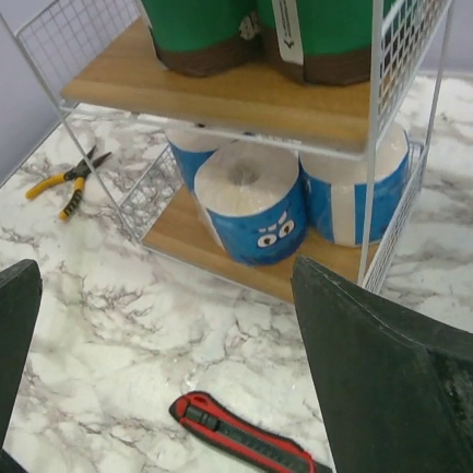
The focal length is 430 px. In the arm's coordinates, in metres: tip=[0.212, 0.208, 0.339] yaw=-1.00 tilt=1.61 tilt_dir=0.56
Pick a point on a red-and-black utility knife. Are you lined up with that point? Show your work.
Red-and-black utility knife: pixel (274, 453)
Spot straight below the gripper: (288, 468)
Offset right in the image ≈ -0.008 m
Offset up in the image ≈ 0.009 m
Image right, in the arm's axes = (cos(yaw), sin(yaw)) = (cos(-1.00), sin(-1.00)) = (0.540, -0.841)
Image up, in the arm's axes = (-sin(yaw), cos(yaw)) = (0.841, 0.540)
Move = offset right * image right + offset up * image up = -0.008 * (0.540, -0.841) + 0.009 * (0.841, 0.540) = (0.003, 0.012) m
Goal = tip + move = (0.212, 0.208) + (0.003, 0.012) = (0.215, 0.220) m
Length of the move = sqrt(0.003^2 + 0.012^2) = 0.012 m
Lined up (within 0.02 m)? 0.012 < 0.02, so yes
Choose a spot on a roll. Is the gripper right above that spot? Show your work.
Roll: pixel (248, 188)
Spot straight below the gripper: (288, 468)
Offset right in the image ≈ 0.014 m, after correcting for the viewing angle (in raw pixels, the point is left of the landing spot)
Offset up in the image ≈ 0.229 m
Image right, in the arm's axes = (cos(yaw), sin(yaw)) = (cos(-1.00), sin(-1.00)) = (0.540, -0.841)
Image up, in the arm's axes = (-sin(yaw), cos(yaw)) = (0.841, 0.540)
Move = offset right * image right + offset up * image up = 0.014 * (0.540, -0.841) + 0.229 * (0.841, 0.540) = (0.200, 0.112) m
Goal = tip + move = (0.212, 0.208) + (0.200, 0.112) = (0.412, 0.320) m
Length of the move = sqrt(0.200^2 + 0.112^2) = 0.229 m
Lined up (within 0.02 m)? 0.229 >= 0.02, so no
